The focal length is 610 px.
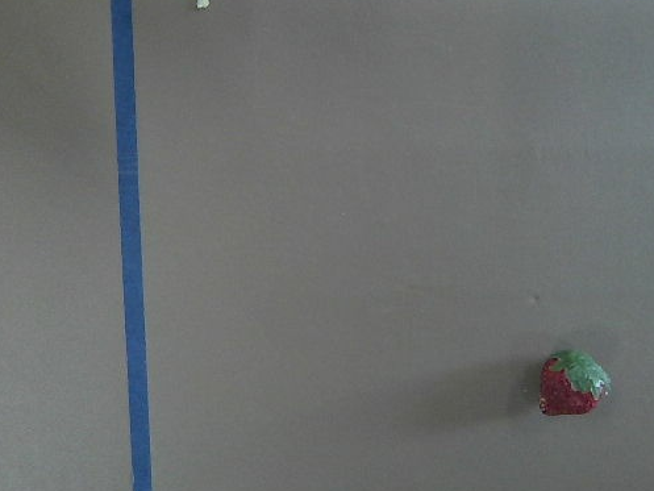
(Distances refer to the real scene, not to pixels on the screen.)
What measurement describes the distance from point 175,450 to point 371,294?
0.131 metres

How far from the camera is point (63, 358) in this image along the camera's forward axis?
309 mm

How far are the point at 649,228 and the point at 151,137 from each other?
0.839ft

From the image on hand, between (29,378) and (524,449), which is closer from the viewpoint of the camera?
(29,378)

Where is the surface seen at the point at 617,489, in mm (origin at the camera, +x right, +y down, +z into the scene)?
(160, 134, 338)

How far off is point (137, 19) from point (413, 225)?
0.166m

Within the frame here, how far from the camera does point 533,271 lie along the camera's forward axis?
31.6 centimetres

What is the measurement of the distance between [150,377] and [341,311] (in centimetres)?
10.3

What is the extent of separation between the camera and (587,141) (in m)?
0.307

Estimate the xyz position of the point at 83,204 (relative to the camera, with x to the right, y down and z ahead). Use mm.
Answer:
(-118, -20, 298)

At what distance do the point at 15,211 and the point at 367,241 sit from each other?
0.566ft

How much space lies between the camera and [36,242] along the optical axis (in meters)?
0.299

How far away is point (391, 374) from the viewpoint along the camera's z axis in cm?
32.0

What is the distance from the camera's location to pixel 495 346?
321 mm

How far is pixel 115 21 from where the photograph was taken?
286 millimetres

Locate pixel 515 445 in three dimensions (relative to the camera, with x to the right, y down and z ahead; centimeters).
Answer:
(10.1, 10.8, 33.0)

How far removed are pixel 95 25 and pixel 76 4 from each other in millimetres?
12

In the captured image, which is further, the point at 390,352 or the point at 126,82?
the point at 390,352

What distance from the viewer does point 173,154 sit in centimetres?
29.7

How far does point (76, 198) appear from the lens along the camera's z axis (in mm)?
297
